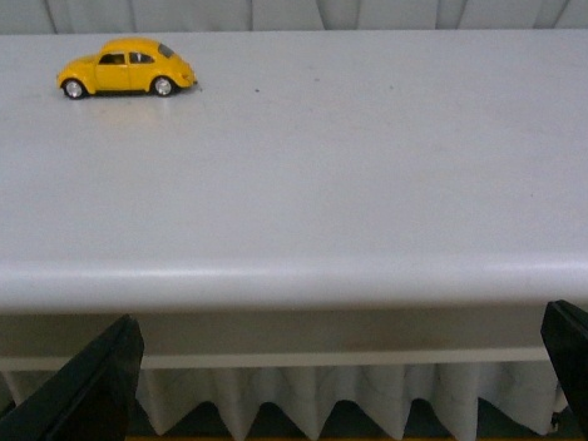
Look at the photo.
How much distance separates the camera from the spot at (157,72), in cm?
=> approximately 43.7 centimeters
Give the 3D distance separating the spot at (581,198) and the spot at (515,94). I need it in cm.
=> approximately 18.8 centimeters
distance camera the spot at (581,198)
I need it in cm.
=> approximately 32.2 centimeters
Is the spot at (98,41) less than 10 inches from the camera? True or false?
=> false
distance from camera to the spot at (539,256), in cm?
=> approximately 27.0 centimeters
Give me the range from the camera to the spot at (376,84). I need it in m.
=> approximately 0.496 meters
